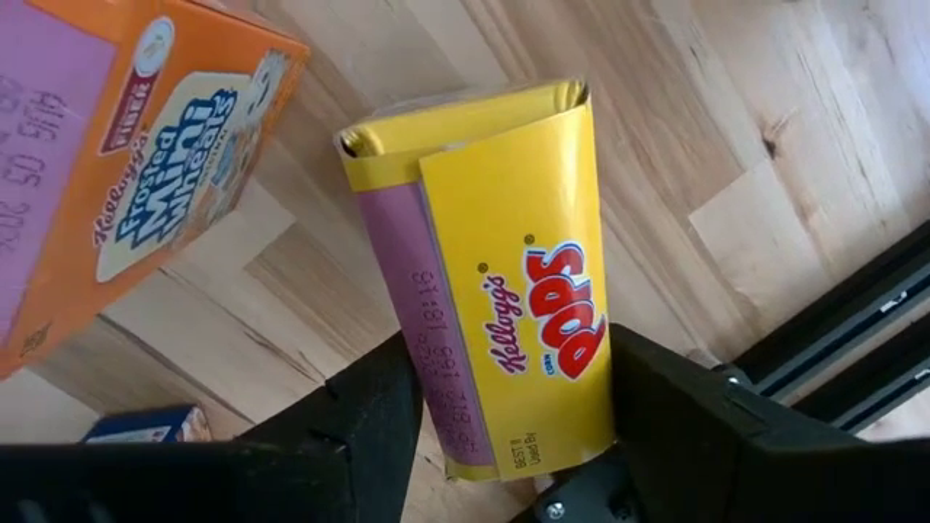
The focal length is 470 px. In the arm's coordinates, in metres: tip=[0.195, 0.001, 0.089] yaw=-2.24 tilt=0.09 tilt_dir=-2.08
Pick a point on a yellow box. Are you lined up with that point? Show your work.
Yellow box: at (509, 276)
Going straight down, the gripper lands at: (520, 342)
Error right in the picture ~ -0.008 m
Error up in the picture ~ 0.026 m
Picture right, in the arm's axes = (cos(yaw), sin(yaw)) = (cos(-2.24), sin(-2.24)) = (-0.620, -0.784)
Picture up, in the arm's axes = (-sin(yaw), cos(yaw)) = (0.784, -0.620)
Move = error right * picture right + error up * picture up = -0.008 * (-0.620, -0.784) + 0.026 * (0.784, -0.620) = (0.025, -0.010) m
New position = tip + move = (0.195, 0.001) + (0.025, -0.010) = (0.220, -0.009) m
Distance to move = sqrt(0.025**2 + (-0.010)**2) = 0.027 m
Lined up (within 0.02 m)? 0.027 >= 0.02, so no
